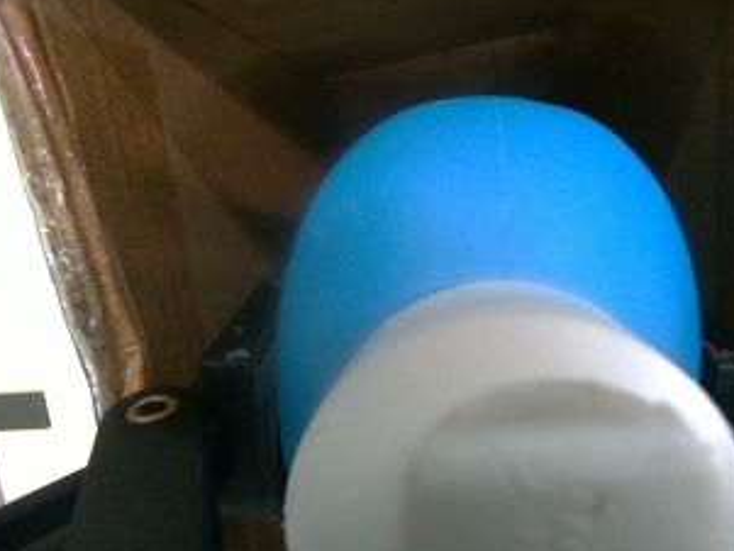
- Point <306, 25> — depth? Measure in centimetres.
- About 13.2 centimetres.
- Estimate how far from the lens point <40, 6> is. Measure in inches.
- About 2.6 inches.
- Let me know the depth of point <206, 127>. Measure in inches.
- About 4.2 inches.
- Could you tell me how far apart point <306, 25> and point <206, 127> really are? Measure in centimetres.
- About 4.5 centimetres.
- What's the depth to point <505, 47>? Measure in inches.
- About 7.9 inches.
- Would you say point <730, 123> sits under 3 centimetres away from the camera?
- No.
